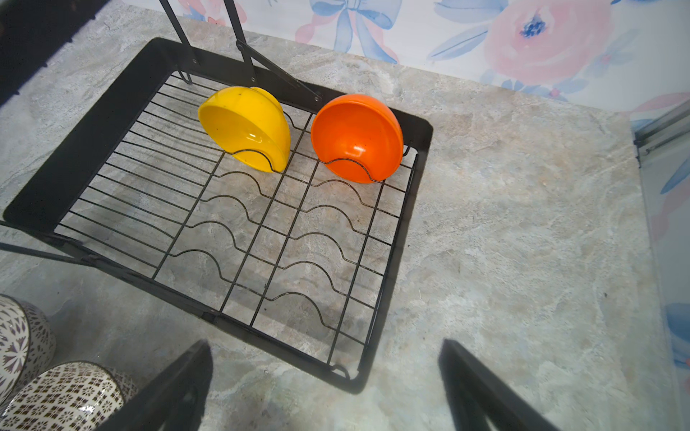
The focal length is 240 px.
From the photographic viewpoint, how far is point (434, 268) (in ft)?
0.99

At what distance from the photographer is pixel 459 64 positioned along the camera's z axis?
393 millimetres

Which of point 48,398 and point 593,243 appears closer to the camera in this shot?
point 48,398

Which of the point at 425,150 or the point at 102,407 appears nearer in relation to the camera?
the point at 102,407

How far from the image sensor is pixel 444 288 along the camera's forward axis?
0.29 metres

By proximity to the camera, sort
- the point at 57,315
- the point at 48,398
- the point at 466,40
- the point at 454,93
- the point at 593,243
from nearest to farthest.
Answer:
the point at 48,398 < the point at 57,315 < the point at 593,243 < the point at 466,40 < the point at 454,93

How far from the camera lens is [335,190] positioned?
1.101 ft

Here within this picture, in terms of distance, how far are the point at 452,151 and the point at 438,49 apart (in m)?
0.16

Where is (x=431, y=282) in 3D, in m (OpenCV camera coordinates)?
(0.129, 0.077, 0.297)

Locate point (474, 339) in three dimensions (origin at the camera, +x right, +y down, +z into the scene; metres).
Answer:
(0.171, 0.134, 0.276)

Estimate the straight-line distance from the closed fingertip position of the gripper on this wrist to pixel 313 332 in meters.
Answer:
0.20

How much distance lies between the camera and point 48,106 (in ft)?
1.28

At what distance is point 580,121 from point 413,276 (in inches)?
14.31

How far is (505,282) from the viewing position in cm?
29.7

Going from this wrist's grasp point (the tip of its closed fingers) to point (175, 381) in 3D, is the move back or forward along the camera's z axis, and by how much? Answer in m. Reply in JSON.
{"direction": "back", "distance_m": 0.025}

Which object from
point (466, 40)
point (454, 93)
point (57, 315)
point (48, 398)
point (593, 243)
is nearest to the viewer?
point (48, 398)

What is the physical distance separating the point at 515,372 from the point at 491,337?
0.124ft

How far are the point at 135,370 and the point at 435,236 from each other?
38.4cm

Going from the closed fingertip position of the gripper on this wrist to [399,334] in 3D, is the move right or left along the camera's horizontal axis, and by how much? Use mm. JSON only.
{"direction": "right", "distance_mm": 85}

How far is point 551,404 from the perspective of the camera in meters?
0.26

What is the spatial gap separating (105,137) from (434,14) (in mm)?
485

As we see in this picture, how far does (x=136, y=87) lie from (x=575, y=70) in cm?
63.7

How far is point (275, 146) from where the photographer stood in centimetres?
27.4

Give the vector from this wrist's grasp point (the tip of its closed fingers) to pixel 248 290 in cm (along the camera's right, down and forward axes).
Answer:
(-8.8, 2.9, 18.2)

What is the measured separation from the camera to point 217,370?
268 millimetres

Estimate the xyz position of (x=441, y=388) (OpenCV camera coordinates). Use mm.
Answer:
(125, 176, 261)
